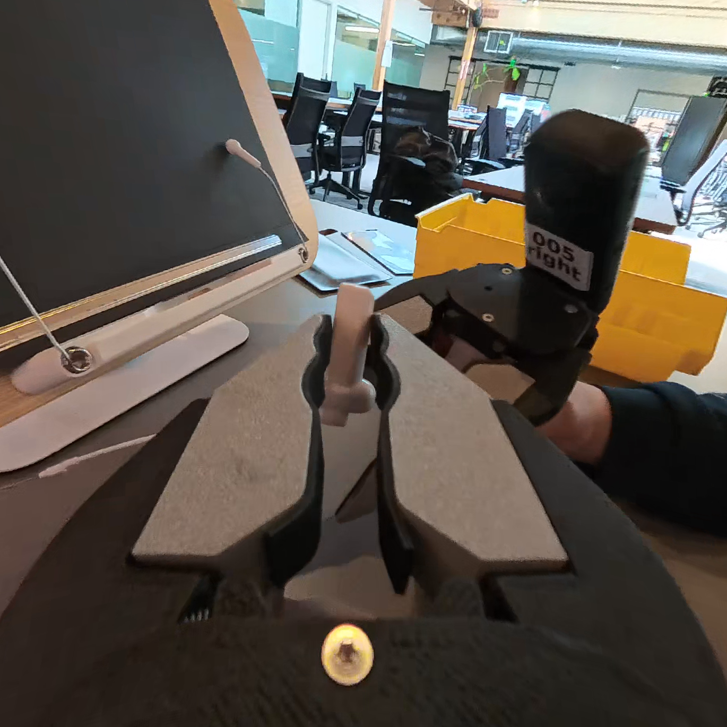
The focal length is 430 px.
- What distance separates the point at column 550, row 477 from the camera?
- Approximately 7.8 cm.
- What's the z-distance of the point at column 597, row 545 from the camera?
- Approximately 6.7 cm.
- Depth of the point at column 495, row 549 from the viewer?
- Approximately 6.6 cm.
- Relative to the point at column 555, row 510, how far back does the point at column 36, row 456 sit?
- Approximately 16.6 cm.
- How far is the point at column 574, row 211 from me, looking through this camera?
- Approximately 18.2 cm.
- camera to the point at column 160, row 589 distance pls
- Approximately 6.0 cm.
